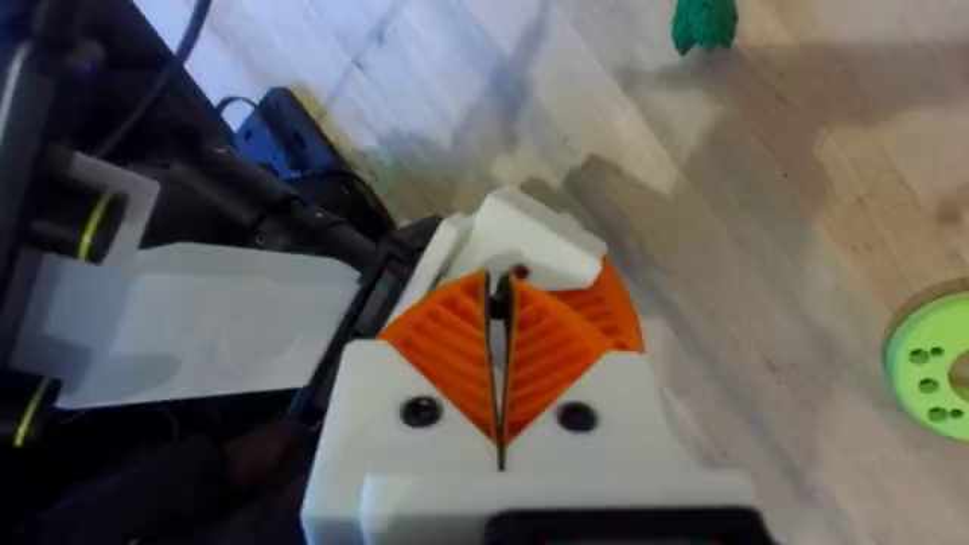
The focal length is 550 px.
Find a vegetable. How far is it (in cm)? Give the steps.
Location: (704, 23)
Endpoints: (671, 28), (735, 28)
Size in the image = 735 - 671 = 64 px
True size ≈ 3.4 cm
Distance = focal length × true size / size in the image = 550 × 3.4 / 64 = 29.2 cm
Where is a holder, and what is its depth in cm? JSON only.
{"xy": [906, 373], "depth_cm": 31.9}
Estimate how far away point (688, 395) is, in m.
0.392
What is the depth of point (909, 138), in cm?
30.4
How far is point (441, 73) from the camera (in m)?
0.391
